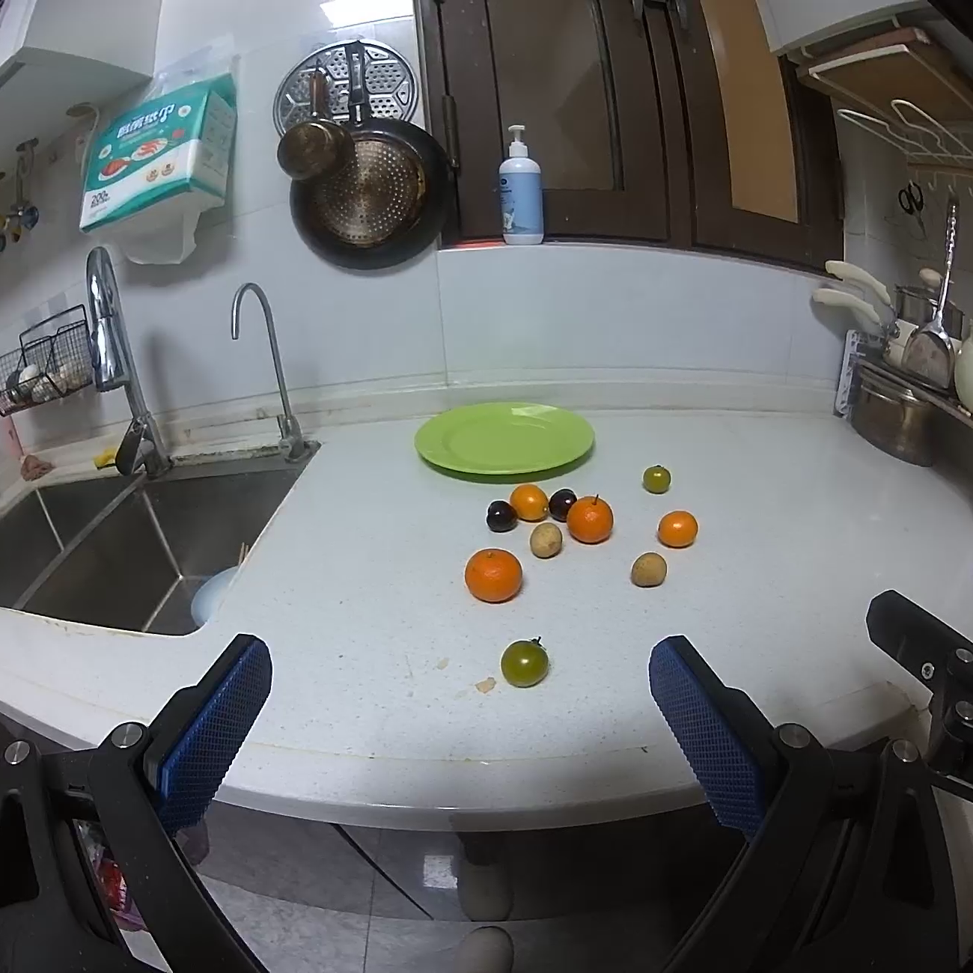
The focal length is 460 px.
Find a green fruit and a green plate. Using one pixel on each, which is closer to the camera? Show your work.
Green fruit: at (525, 663), depth ~ 26.2 cm
Green plate: at (492, 437), depth ~ 58.5 cm
Depths: 26.2 < 58.5
Answer: green fruit
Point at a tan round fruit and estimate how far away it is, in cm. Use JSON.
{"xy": [546, 538], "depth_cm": 36.8}
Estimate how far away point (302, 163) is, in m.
0.427
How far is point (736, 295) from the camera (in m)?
0.573
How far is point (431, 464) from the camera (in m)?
0.542
